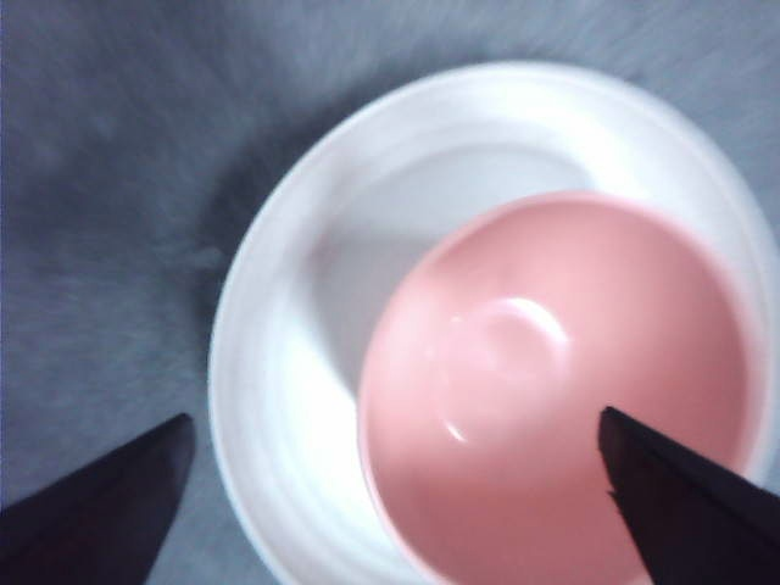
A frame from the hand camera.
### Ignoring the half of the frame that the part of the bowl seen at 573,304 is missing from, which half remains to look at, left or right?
Right

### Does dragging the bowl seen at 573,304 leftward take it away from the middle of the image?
No

